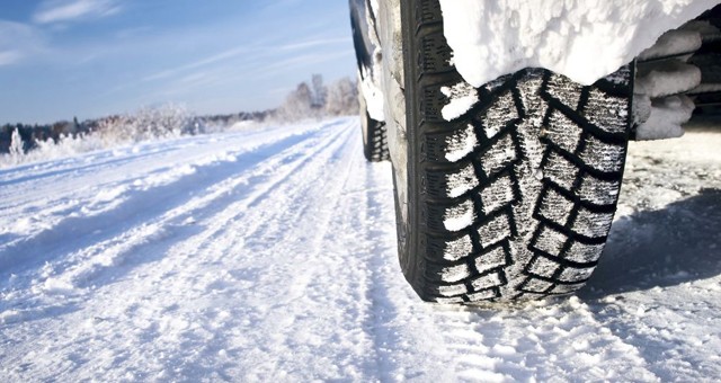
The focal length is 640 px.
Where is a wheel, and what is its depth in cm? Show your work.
Pixel: (372, 134)
Opposite edges: (358, 80), (380, 161)
Span in the image = sqrt((380 - 358)^2 + (161 - 80)^2) = 84 px
Physical span ≈ 42.0 cm
Distance = focal length * physical span / span in the image = 640 * 42.0 / 84 = 320.0 cm
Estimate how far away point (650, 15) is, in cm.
86.7
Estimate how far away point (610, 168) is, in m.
0.966
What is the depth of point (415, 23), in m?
0.951
